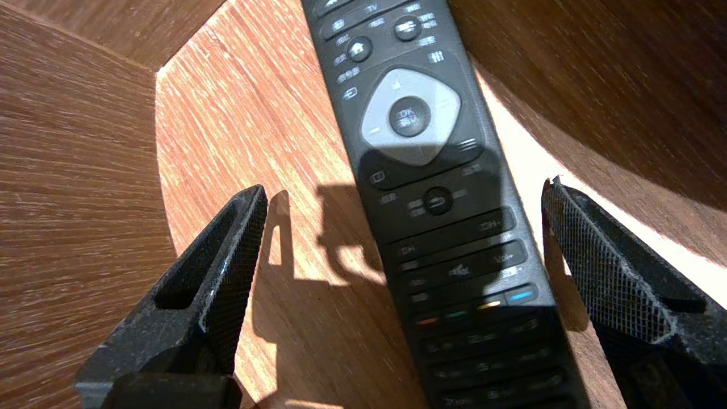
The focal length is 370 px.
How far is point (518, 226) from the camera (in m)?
0.107
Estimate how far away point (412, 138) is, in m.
0.115
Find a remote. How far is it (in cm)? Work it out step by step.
Position in the image: (431, 198)
Edges: (370, 228), (512, 181)
Size in pixels = √((512 − 370)² + (228 − 181)²) = 150 px
Real size ≈ 4.5 cm
Depth = focal length × real size / size in pixels = 370 × 4.5 / 150 = 11.1 cm
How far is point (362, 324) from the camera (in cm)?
14.5
